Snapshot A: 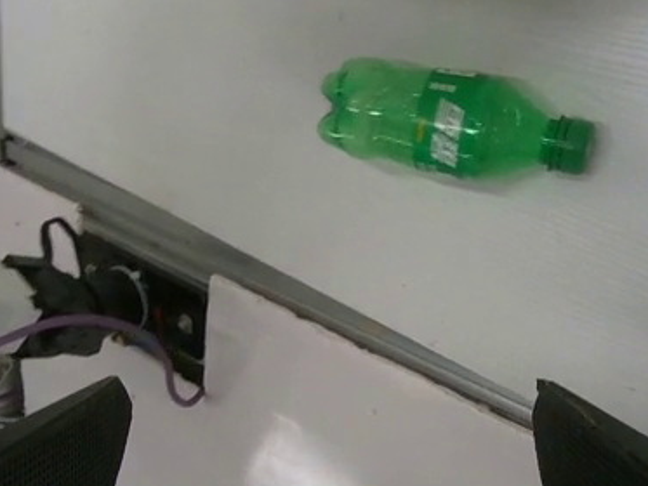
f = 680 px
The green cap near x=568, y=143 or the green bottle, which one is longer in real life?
the green bottle

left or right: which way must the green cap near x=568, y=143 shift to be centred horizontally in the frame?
left

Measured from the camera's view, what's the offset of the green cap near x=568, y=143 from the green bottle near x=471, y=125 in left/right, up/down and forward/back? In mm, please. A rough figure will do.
54 millimetres to the right, 10 millimetres down, 1 millimetre back

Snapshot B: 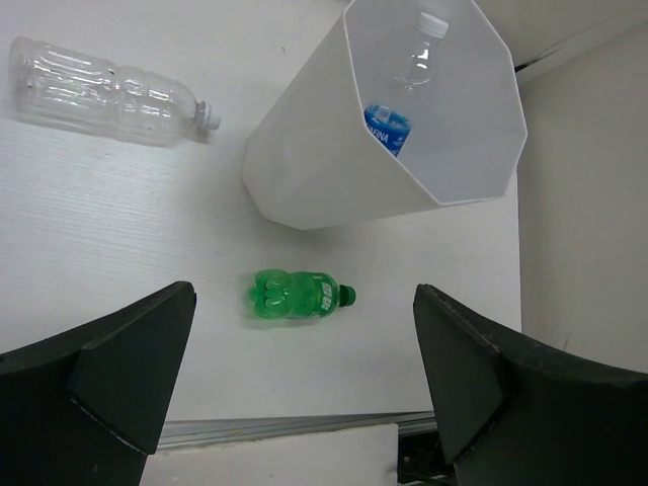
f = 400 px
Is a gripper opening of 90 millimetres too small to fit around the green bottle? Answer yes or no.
no

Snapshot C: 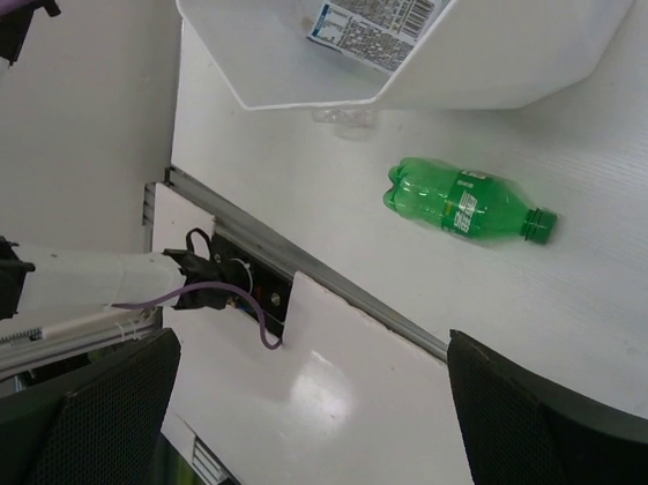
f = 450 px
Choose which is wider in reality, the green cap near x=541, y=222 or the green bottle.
the green bottle

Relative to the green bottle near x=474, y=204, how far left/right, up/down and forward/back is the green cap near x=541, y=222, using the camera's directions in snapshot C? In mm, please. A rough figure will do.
59 millimetres to the right, 16 millimetres down, 5 millimetres back

